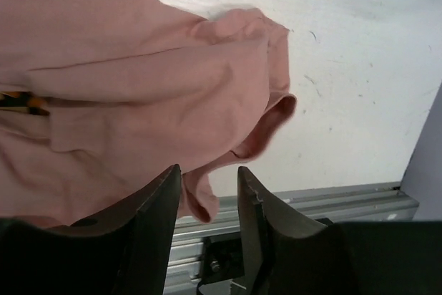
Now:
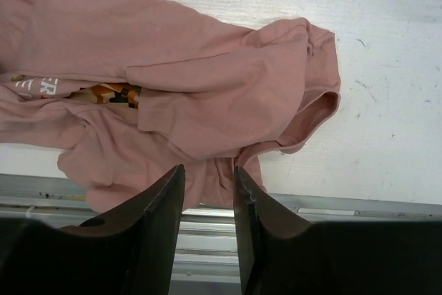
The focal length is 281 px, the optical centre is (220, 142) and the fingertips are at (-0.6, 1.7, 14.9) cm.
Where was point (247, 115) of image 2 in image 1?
[205, 128]
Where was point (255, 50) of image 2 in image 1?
[211, 47]
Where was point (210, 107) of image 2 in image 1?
[156, 119]
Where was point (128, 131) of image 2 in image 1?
[35, 152]
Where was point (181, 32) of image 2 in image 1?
[111, 14]
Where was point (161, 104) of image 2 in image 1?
[85, 116]
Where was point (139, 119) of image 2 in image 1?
[53, 137]
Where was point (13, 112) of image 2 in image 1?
out of view
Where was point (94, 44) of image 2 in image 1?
out of view
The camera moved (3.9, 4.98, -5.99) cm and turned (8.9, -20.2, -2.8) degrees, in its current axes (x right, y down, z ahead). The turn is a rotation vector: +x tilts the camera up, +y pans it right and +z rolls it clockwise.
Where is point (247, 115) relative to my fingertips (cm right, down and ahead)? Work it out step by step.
Same point in image 1: (205, 128)
Lens distortion: small
Corrected for the turn = (205, 128) rotated by (-8.9, 20.2, 2.8) degrees = (307, 174)
Disparity in x = 307 - 247 = 60 px
Pixels from centre = 307 - 220 = 87 px
Depth = (focal length · move right - pixels from centre · move ahead) / disparity = (281 · 3.9 - 87 · (-5.99)) / 60 = (1095.9 - (-521.13)) / 60 = 1617.03 / 60 = 27.0 cm
Right of the camera = (x - centre x) · depth / focal length = (247 - 220) · 27.0 / 281 = 2.6 cm
Down from the camera = (y - centre y) · depth / focal length = (115 - 142) · 27.0 / 281 = -2.6 cm
Offset = (right, down, depth) - fingertips = (2.6, -2.6, 27.0) - (-0.6, 1.7, 14.9) = (3.2, -4.3, 12.1) cm
If I closed now, would that point be between the fingertips? no
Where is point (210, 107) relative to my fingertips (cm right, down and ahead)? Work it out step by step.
Same point in image 1: (156, 119)
Lens distortion: small
Corrected for the turn = (156, 119) rotated by (-8.9, 20.2, 2.8) degrees = (257, 163)
Disparity in y = 163 - 107 = 56 px
Pixels from centre = 163 - 142 = 21 px
Depth = (focal length · move down - pixels from centre · move ahead) / disparity = (281 · 4.98 - 21 · (-5.99)) / 56 = (1399.38 - (-125.79)) / 56 = 1525.17 / 56 = 27.2 cm
Right of the camera = (x - centre x) · depth / focal length = (210 - 220) · 27.2 / 281 = -1.0 cm
Down from the camera = (y - centre y) · depth / focal length = (107 - 142) · 27.2 / 281 = -3.4 cm
Offset = (right, down, depth) - fingertips = (-1.0, -3.4, 27.2) - (-0.6, 1.7, 14.9) = (-0.4, -5.1, 12.3) cm
If I closed now, would that point be between the fingertips? no
